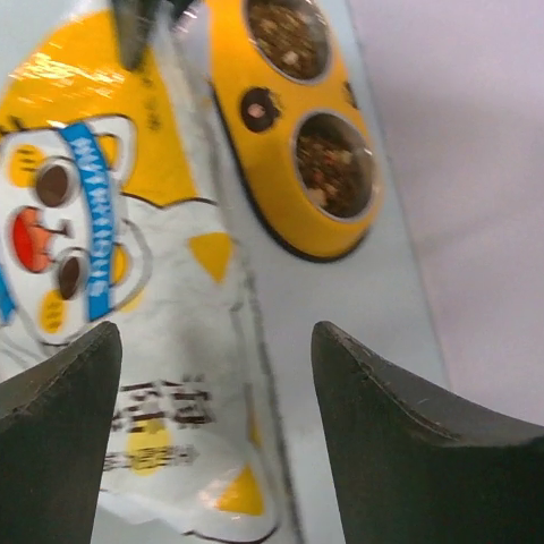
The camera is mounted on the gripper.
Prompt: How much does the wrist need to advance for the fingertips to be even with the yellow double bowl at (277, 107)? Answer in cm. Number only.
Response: 39.5

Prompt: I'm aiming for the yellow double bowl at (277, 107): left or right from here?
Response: right

